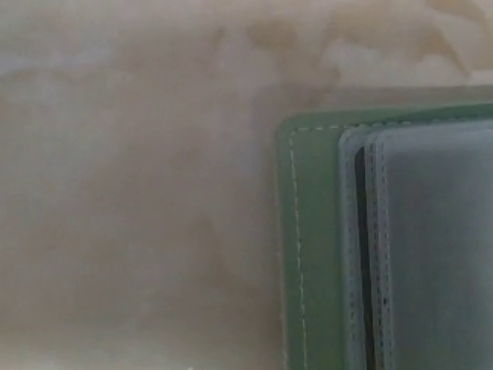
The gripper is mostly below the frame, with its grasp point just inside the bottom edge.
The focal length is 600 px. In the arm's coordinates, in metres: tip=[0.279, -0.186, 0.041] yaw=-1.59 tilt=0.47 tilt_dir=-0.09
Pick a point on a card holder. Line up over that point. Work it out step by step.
Card holder: at (305, 294)
Where the gripper would land: (226, 314)
Gap right in the image ≈ 0.015 m
Gap up in the image ≈ 0.005 m
Image right, in the arm's axes = (cos(yaw), sin(yaw)) = (cos(-1.59), sin(-1.59)) = (-0.019, -1.000)
Image up, in the arm's axes = (-sin(yaw), cos(yaw)) = (1.000, -0.019)
Move = gap right * image right + gap up * image up = 0.015 * (-0.019, -1.000) + 0.005 * (1.000, -0.019) = (0.005, -0.015) m
Target = tip + move = (0.279, -0.186) + (0.005, -0.015) = (0.284, -0.201) m
Distance to move = sqrt(0.005^2 + (-0.015)^2) = 0.016 m
Already lined up (within 0.02 m)? 0.016 < 0.02, so yes
